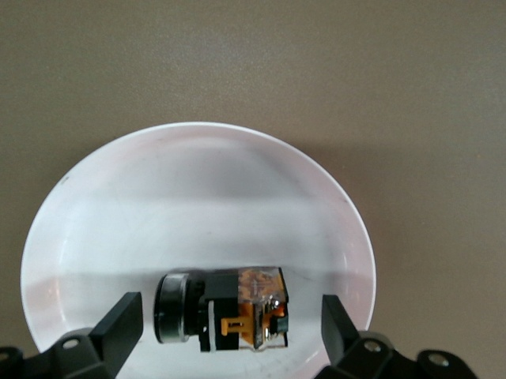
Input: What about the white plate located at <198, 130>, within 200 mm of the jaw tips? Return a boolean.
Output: True
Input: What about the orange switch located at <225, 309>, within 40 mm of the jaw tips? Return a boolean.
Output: True
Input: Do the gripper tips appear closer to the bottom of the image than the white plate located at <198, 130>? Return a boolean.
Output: True
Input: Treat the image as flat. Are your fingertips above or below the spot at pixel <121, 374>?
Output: Above
